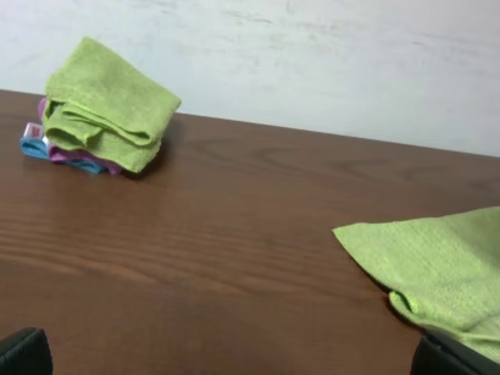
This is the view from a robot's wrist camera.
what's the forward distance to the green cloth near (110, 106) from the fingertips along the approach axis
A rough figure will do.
Roughly 34 centimetres

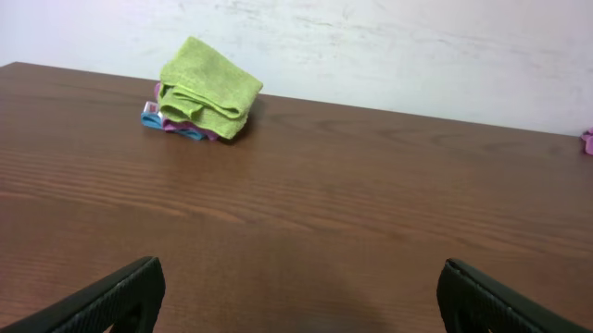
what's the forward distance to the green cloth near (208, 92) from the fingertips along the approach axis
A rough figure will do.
Roughly 34 centimetres

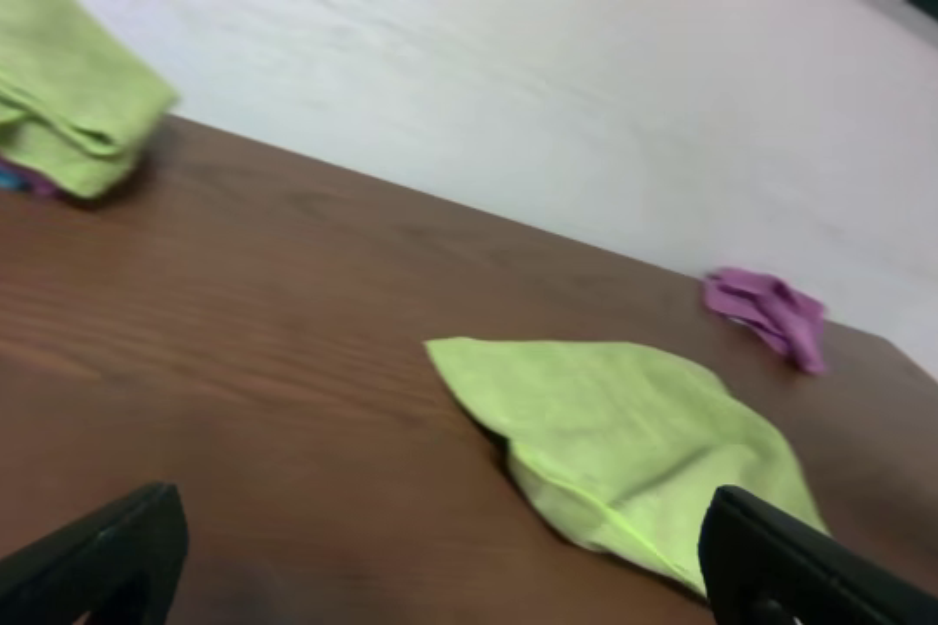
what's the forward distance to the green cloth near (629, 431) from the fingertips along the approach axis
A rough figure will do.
Roughly 28 centimetres

